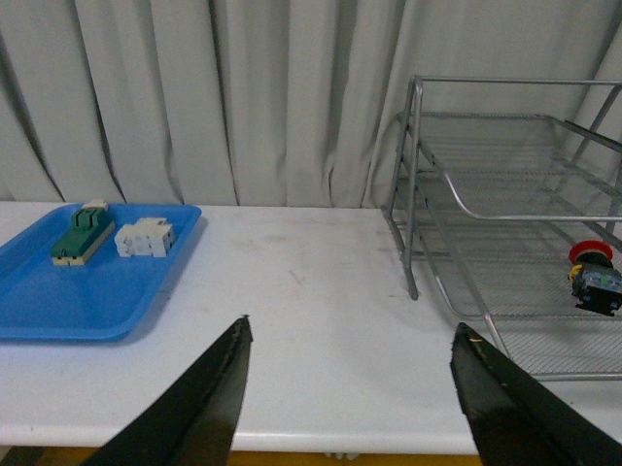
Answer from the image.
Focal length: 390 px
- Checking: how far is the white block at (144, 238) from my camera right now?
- 0.58 meters
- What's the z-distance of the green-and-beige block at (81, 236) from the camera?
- 0.60 meters
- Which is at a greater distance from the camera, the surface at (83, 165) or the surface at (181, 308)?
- the surface at (83, 165)
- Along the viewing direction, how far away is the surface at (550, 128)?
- 0.65 meters
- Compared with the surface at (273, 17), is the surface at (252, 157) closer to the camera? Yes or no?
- no
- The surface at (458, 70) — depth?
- 0.60 meters
